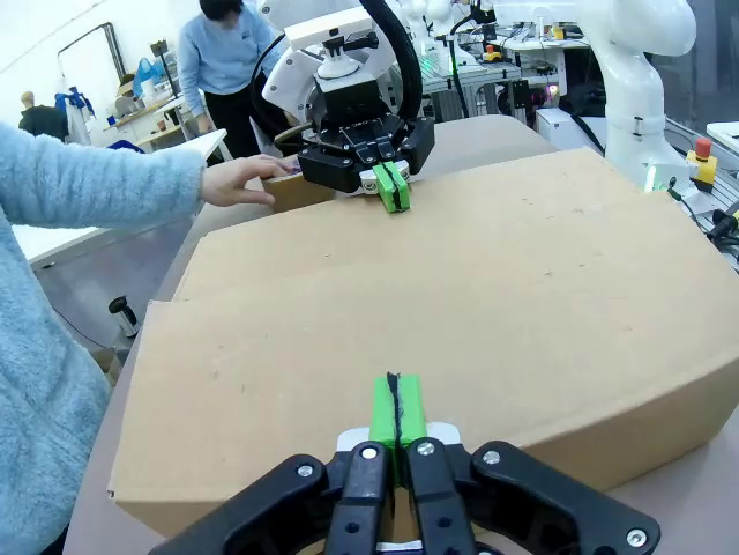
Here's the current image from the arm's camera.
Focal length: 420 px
Between pixel (560,169) and pixel (56,404), the more distant from the lens is pixel (56,404).
Pixel (544,133) lies at roughly 1.91 m from the camera.
The range from the camera to pixel (386,386) is 0.14 m.
Looking through the camera, pixel (514,302) is about 0.20 m away.
The 3D distance between pixel (431,31) and pixel (56,404) comes to 2.32 m.
The Euclidean distance from pixel (544,133) to pixel (386,386) measures 2.14 m.
Measured from the camera, pixel (141,171) is 0.47 m away.
The distance of pixel (141,171) from pixel (514,302) is about 0.48 m.
